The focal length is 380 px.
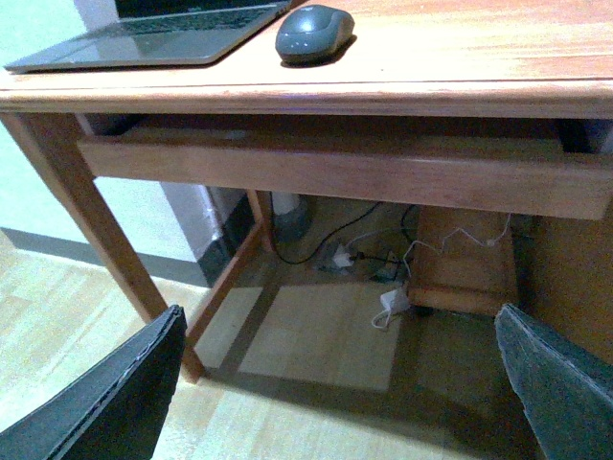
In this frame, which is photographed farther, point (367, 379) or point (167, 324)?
point (367, 379)

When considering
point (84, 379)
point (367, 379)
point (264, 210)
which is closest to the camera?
point (84, 379)

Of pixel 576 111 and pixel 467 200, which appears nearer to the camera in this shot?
pixel 576 111

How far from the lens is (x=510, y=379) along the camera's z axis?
0.312ft

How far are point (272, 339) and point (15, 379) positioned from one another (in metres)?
0.71

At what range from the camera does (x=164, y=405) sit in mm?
89

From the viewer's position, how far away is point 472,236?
105.9 centimetres

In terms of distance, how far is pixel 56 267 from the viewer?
135.1 cm

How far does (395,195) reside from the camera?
322 millimetres

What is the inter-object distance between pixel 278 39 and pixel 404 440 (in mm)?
775

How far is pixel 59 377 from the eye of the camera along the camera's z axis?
39.55 inches

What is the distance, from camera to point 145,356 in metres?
0.08

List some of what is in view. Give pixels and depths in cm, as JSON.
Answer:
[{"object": "mouse", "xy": [314, 31], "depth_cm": 29.8}, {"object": "white adapter", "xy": [391, 305], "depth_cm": 100.2}]

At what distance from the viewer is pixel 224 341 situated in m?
1.02

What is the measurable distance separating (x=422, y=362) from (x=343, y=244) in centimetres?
46.2

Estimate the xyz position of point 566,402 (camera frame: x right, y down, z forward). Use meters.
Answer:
(0.053, 0.034, 0.077)

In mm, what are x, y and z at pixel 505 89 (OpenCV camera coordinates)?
(124, -91, 237)

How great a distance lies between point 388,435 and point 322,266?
0.52m
